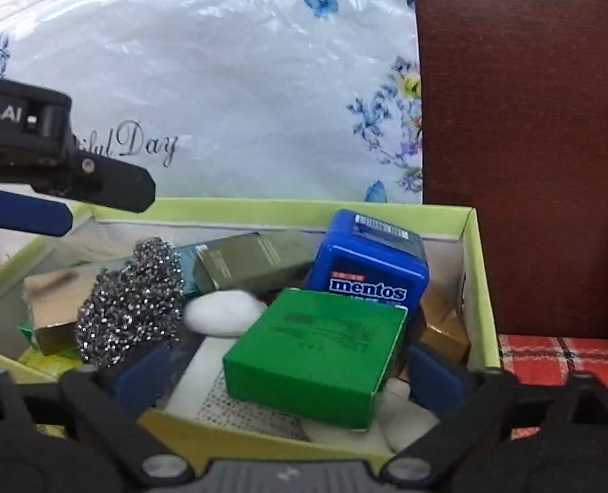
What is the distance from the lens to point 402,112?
218mm

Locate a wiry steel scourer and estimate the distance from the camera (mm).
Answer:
[129, 309], 154 mm

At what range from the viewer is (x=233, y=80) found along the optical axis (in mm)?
233

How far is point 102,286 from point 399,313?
0.130 meters

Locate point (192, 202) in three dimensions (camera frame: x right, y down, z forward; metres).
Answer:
(-0.074, -0.029, 0.268)

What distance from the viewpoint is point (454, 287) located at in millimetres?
237

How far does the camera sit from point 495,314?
0.855ft

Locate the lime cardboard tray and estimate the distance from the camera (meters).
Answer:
[482, 286], 0.166 meters

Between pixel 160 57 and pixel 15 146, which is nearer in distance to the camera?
pixel 15 146

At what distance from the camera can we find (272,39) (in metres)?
0.215

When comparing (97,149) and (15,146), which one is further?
(97,149)

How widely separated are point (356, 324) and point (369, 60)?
139 millimetres

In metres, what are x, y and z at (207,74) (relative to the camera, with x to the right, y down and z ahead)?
(-0.058, -0.106, 0.235)

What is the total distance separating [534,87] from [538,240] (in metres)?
0.093

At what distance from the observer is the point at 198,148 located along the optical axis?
10.28 inches

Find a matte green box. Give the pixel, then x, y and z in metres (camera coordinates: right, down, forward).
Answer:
(319, 359), at (0.006, 0.041, 0.149)

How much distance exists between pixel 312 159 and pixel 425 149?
2.63 inches

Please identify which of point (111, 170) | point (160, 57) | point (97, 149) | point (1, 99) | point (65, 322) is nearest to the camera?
point (1, 99)

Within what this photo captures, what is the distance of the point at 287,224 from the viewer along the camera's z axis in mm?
256

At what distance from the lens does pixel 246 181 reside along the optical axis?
0.263 m
